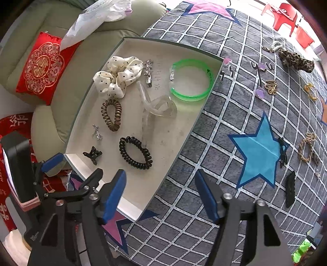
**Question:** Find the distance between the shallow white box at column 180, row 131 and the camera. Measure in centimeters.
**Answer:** Roughly 19.1 cm from the viewpoint.

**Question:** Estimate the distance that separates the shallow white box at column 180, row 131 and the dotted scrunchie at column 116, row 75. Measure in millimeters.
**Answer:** It comes to 153 mm.

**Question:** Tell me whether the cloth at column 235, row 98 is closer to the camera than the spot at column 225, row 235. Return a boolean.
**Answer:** False

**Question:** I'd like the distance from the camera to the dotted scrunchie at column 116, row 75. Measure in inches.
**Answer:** The dotted scrunchie at column 116, row 75 sits about 8.0 in away.

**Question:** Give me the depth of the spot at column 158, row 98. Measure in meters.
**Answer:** The spot at column 158, row 98 sits about 0.188 m away.

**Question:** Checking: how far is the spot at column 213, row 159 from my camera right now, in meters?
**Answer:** Roughly 0.178 m from the viewpoint.

